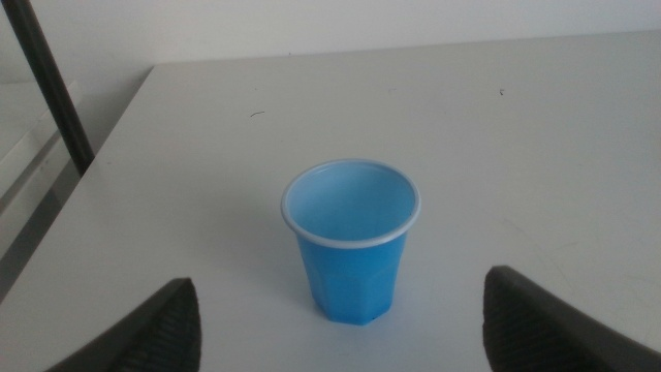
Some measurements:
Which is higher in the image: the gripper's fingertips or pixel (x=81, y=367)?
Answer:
the gripper's fingertips
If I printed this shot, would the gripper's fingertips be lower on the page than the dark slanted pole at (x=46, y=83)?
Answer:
yes
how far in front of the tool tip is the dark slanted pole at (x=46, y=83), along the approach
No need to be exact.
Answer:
approx. 31 centimeters
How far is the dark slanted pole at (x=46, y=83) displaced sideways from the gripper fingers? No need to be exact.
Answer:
left by 25 centimeters
